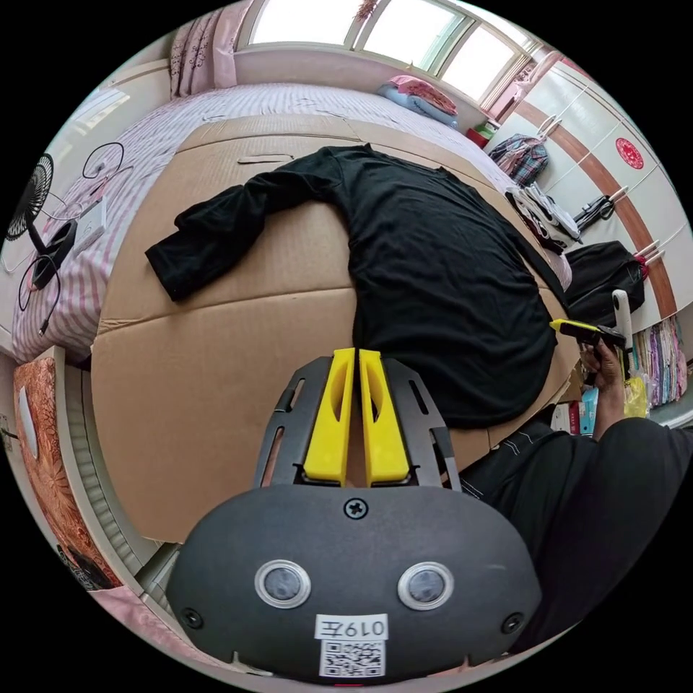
> Please report the distance between the lens and the surface at x=286, y=245.
The camera is 22.8 cm from the surface at x=286, y=245.
> Please report the distance between the lens and the surface at x=475, y=321.
The camera is 27.1 cm from the surface at x=475, y=321.
> Please report the distance between the lens and the surface at x=492, y=478.
The camera is 21.8 cm from the surface at x=492, y=478.
> Please report the distance between the lens and the surface at x=319, y=330.
The camera is 21.3 cm from the surface at x=319, y=330.
> Please report the distance between the lens and the surface at x=223, y=483.
The camera is 15.3 cm from the surface at x=223, y=483.
> Please report the distance between the lens and the surface at x=289, y=506.
The camera is 4.5 cm from the surface at x=289, y=506.
